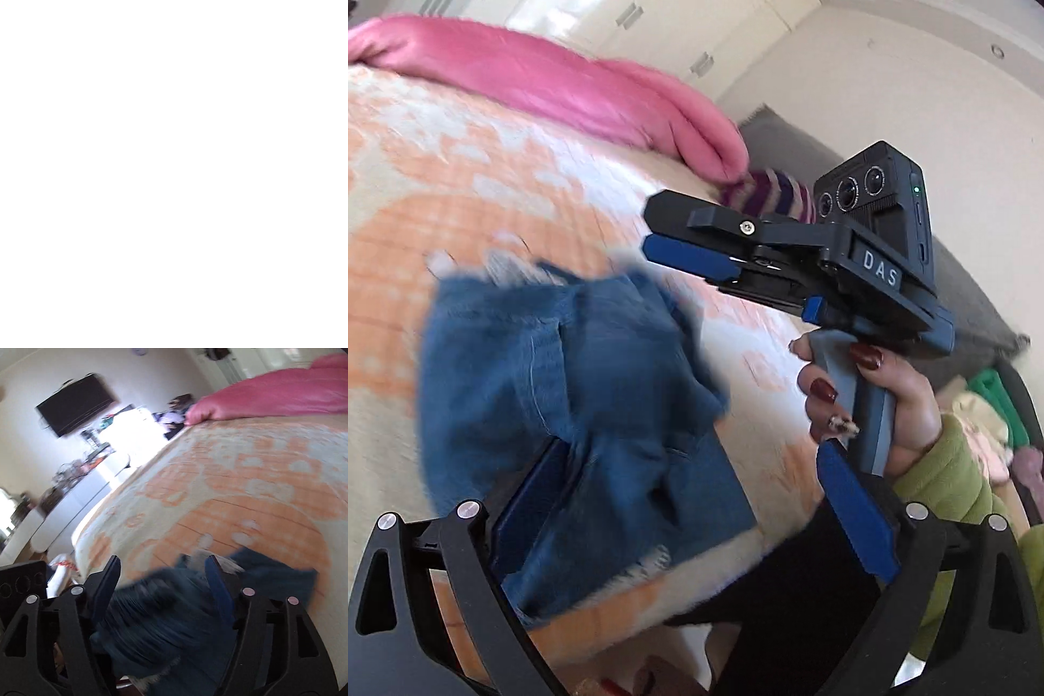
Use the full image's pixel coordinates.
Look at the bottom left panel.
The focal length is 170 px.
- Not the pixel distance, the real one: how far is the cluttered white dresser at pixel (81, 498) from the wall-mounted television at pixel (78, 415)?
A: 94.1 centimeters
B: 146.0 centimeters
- A
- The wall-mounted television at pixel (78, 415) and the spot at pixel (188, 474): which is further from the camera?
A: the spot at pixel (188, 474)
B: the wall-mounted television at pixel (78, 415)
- B
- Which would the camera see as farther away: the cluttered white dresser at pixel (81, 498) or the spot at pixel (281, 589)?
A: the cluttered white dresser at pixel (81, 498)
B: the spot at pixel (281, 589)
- A
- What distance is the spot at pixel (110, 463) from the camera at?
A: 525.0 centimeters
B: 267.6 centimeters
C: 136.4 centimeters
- C
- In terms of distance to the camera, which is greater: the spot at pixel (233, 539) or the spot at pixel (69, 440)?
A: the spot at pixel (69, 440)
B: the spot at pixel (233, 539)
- A
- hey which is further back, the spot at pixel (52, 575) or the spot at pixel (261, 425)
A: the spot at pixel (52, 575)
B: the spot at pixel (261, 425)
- A
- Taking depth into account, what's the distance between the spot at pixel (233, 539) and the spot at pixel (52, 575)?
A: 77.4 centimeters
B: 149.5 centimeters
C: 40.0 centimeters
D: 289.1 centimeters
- A
